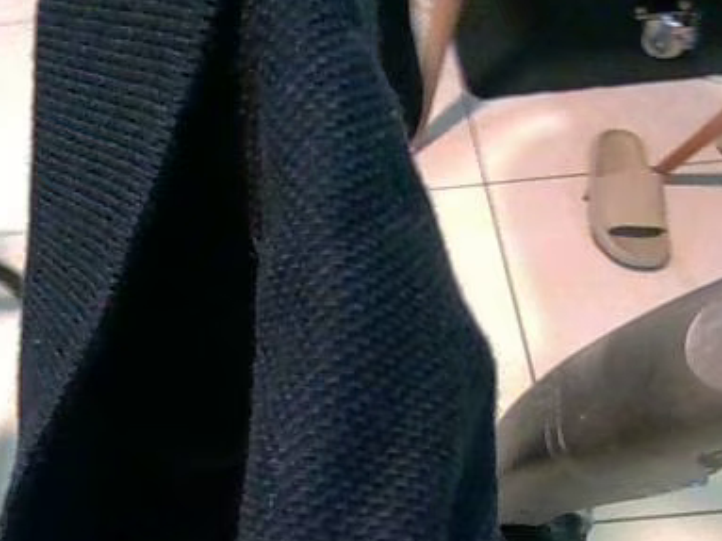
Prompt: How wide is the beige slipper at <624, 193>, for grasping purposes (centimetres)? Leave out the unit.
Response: 10

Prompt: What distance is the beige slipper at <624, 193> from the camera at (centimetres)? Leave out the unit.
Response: 110

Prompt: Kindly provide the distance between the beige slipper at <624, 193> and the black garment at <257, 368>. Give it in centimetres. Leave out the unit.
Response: 115

